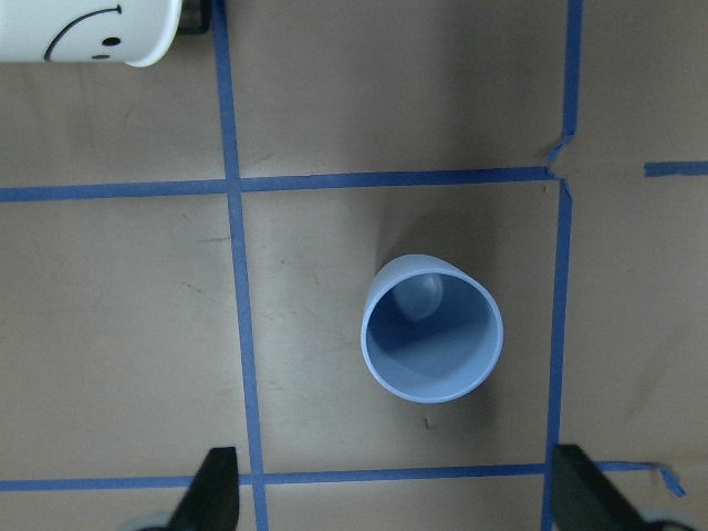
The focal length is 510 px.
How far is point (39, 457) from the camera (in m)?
0.415
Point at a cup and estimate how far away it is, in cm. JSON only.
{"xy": [431, 323], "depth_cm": 38.3}
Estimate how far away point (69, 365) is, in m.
0.398
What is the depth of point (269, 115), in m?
0.359
